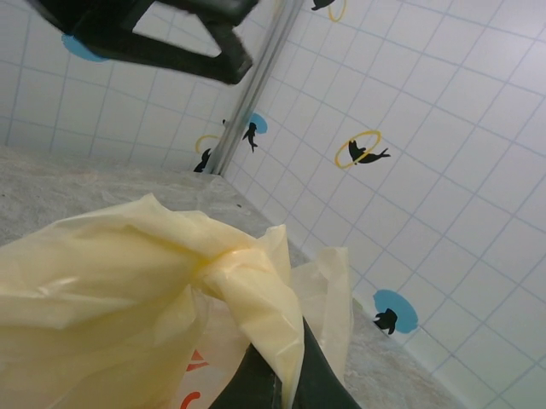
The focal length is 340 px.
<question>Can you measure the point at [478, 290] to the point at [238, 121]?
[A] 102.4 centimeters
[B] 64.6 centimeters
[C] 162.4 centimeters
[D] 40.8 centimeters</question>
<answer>B</answer>
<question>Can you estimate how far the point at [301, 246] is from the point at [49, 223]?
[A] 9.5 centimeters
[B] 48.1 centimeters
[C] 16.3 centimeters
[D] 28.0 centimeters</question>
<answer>B</answer>
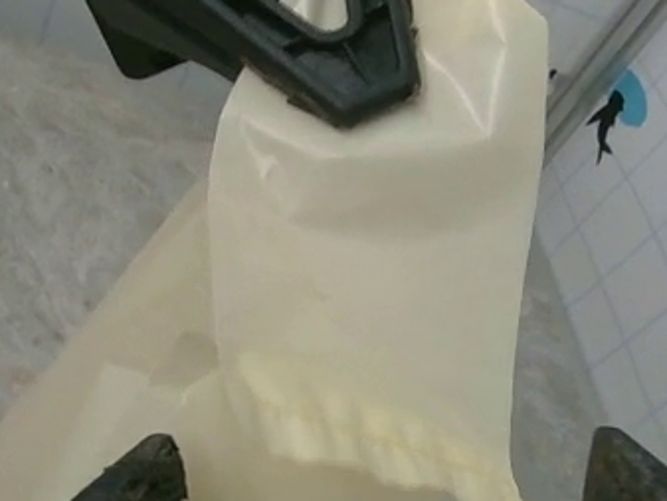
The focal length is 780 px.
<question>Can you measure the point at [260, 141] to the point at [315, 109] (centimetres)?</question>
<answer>1.0 centimeters</answer>
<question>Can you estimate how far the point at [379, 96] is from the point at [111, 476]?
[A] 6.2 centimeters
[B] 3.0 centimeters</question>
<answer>A</answer>
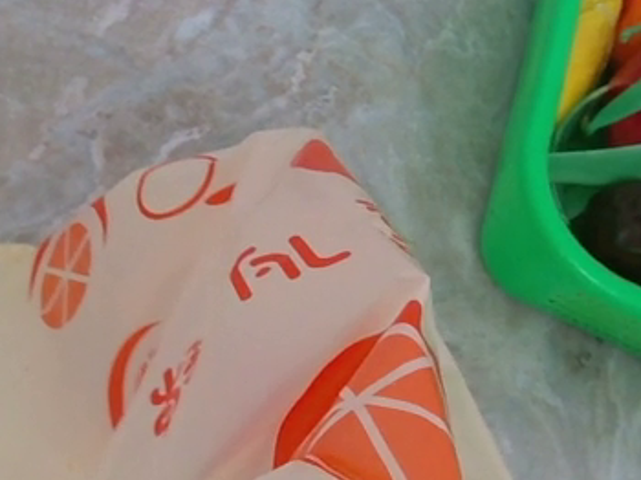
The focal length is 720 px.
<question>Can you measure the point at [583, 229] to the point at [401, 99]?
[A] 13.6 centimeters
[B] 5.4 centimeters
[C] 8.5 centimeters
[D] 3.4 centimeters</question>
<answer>A</answer>
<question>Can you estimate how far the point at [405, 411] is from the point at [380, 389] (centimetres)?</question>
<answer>0.7 centimeters</answer>
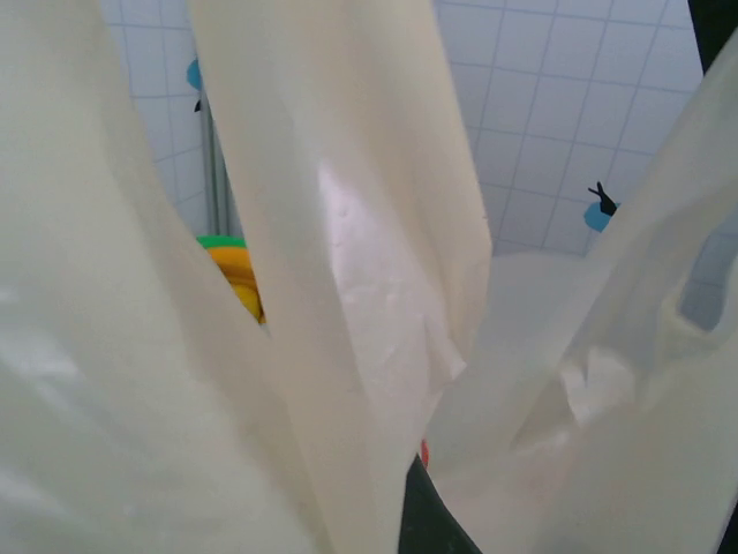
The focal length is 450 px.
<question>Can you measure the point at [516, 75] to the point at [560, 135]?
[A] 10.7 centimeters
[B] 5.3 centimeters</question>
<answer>A</answer>
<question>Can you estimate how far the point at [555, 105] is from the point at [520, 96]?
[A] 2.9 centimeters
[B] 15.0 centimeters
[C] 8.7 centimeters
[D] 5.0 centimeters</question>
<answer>D</answer>
